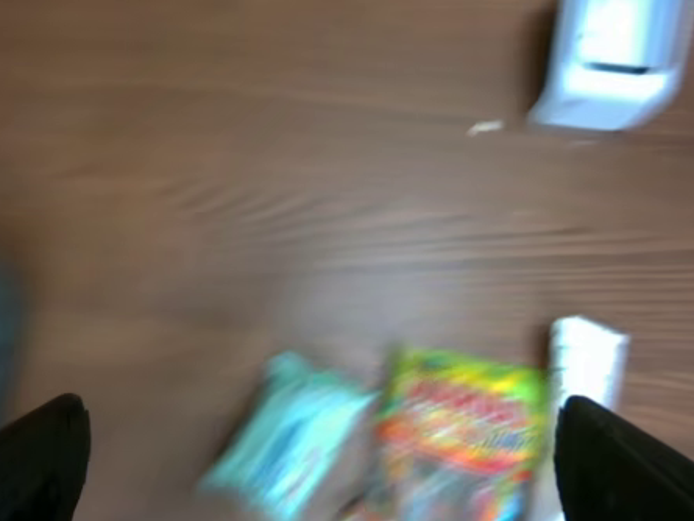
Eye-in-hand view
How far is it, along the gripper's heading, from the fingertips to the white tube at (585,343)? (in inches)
10.1 in.
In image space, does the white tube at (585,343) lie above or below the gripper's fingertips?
Above.
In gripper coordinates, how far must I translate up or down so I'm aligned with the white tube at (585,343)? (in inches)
Down 6.9 in.
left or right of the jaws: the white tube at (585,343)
Right.
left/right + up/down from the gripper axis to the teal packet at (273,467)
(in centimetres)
Left 3.1 cm and down 23.9 cm.
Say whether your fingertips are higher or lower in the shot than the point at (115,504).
Higher.
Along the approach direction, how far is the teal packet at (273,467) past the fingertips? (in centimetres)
19.2 cm.
